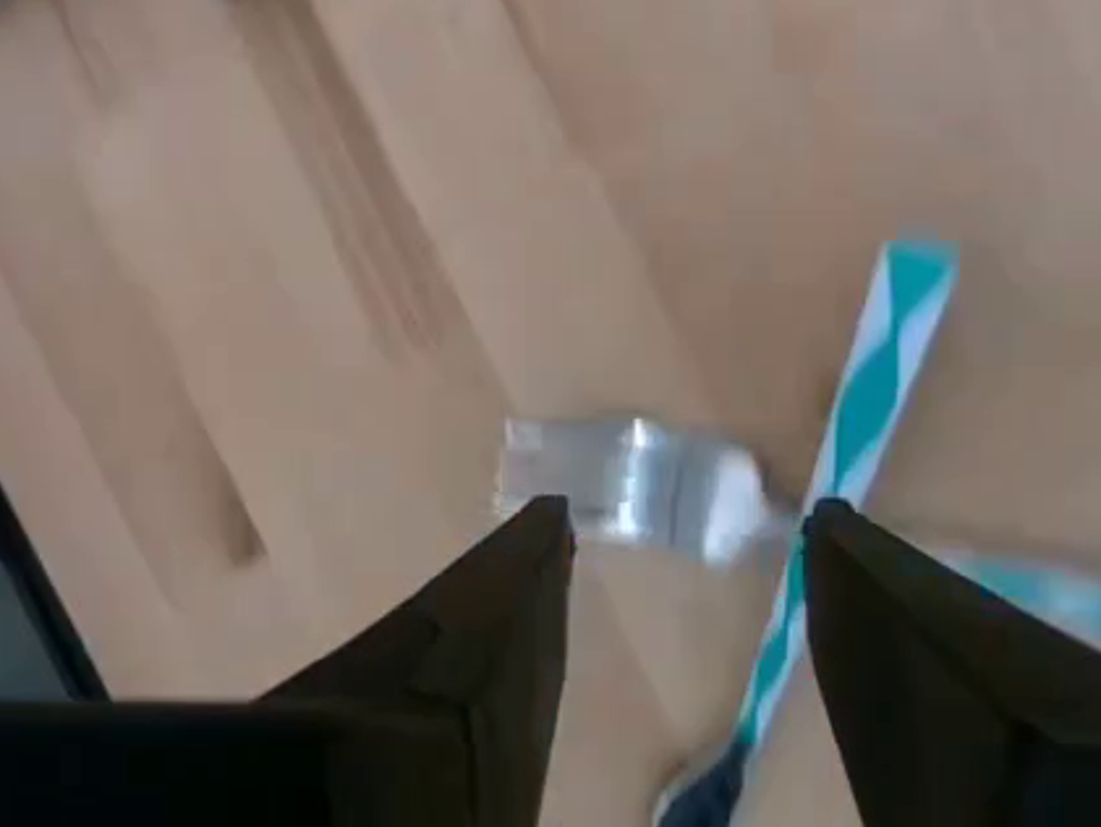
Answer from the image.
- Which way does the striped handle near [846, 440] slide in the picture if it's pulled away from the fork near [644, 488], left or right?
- Right
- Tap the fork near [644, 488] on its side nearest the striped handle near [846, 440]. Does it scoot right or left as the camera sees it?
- Left
